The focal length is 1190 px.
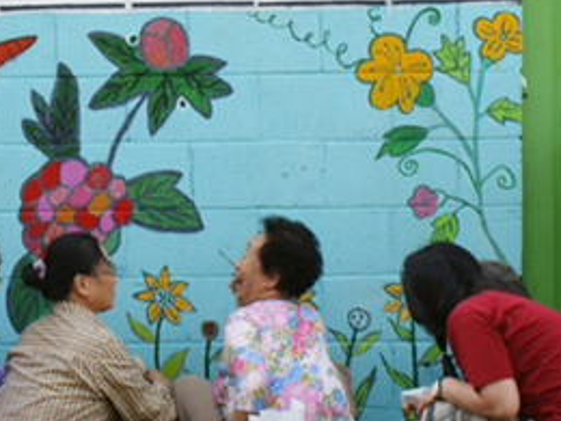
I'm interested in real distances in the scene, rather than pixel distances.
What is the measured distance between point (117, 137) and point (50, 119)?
27 centimetres

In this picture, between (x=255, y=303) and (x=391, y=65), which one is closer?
(x=255, y=303)

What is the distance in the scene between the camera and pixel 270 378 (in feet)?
12.8

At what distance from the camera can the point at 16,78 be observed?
181 inches

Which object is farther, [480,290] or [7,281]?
[7,281]

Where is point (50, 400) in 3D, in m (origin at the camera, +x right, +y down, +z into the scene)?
(-0.74, 0.62, 3.80)

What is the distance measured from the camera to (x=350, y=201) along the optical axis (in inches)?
187

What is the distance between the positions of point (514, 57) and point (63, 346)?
2133mm

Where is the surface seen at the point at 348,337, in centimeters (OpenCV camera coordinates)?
(26, 50, 476)

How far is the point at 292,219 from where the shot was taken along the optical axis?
15.5 ft

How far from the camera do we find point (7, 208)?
4.60 meters

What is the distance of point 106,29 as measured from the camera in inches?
183

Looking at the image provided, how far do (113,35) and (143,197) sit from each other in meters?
0.64

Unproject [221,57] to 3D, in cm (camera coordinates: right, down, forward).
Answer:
(-24, -60, 469)

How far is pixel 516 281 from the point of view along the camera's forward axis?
12.7 ft

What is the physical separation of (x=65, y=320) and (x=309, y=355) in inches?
32.3

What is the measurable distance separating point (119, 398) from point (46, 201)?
1.06 m

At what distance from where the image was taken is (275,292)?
4.11m

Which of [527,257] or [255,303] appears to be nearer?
[255,303]

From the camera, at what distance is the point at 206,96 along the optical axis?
185 inches

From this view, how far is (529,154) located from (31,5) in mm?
2052
